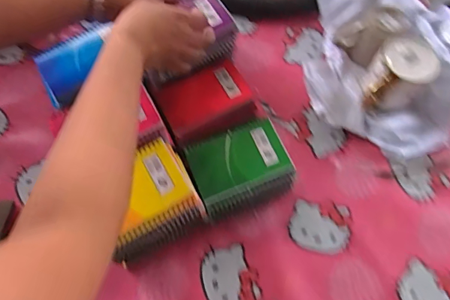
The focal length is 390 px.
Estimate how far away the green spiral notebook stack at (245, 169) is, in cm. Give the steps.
Opposite edges: (194, 186), (286, 149)
Physical span: about 14.2 cm
Apparent span = sqrt((286 - 194)^2 + (186 - 149)^2) = 99 px
Depth = focal length * physical span / apparent span = 390 * 14.2 / 99 = 55.9 cm
